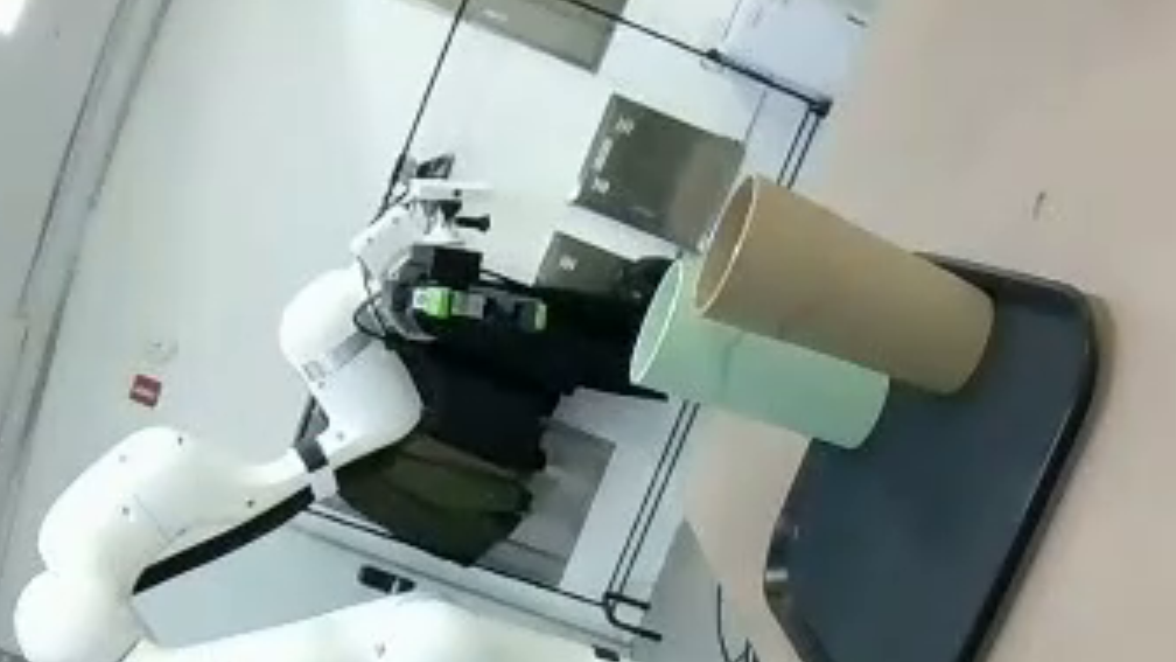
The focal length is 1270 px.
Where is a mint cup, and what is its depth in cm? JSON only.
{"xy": [789, 387], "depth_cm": 80.4}
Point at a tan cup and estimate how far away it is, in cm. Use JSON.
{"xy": [789, 271], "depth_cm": 65.4}
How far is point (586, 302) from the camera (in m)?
4.210
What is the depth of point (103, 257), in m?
4.308
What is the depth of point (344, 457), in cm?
123.9
